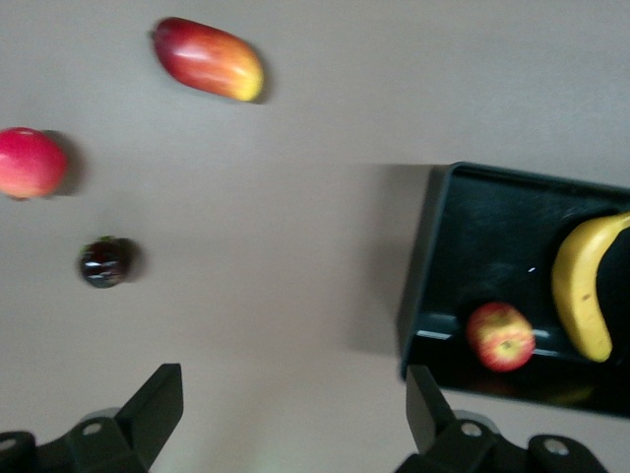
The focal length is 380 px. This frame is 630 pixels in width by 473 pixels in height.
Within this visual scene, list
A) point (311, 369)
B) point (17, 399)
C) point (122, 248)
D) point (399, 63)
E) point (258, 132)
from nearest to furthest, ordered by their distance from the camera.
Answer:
point (399, 63) → point (258, 132) → point (122, 248) → point (311, 369) → point (17, 399)

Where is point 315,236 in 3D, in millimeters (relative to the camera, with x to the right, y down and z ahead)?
(-3, -6, 478)

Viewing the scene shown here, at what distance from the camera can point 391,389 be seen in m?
0.53

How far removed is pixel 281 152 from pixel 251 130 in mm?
42

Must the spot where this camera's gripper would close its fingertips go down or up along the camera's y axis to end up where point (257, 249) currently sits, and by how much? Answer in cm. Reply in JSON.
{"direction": "up", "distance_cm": 5.1}

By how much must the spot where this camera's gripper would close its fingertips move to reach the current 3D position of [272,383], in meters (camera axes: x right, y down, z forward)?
(-0.055, 0.142, 0.378)

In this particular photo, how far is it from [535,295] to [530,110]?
0.23 meters

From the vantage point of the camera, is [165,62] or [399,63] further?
[399,63]

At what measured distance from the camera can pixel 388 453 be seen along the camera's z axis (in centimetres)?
56.5

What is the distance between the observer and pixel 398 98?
428 millimetres

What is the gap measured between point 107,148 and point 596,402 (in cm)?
64.8

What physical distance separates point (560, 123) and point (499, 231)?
0.14 m

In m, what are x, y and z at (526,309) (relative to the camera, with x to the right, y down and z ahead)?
(0.269, 0.090, 0.491)

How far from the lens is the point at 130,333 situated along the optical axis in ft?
1.75

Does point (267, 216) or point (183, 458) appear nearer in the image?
point (267, 216)

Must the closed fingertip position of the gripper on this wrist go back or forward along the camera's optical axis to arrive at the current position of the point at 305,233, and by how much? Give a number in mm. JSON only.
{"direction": "forward", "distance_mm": 313}

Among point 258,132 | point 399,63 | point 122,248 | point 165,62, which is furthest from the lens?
point 122,248

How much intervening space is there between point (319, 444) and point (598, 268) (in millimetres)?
450

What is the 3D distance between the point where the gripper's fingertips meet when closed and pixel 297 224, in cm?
32.2

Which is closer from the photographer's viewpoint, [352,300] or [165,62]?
[165,62]

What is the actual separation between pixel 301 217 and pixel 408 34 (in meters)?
0.23

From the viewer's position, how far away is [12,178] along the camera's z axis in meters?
0.41

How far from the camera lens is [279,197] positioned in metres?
0.47

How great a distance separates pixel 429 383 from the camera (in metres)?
0.13

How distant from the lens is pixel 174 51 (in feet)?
1.24

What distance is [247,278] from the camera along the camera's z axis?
0.50 m

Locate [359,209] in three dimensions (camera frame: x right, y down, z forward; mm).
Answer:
(51, -38, 466)
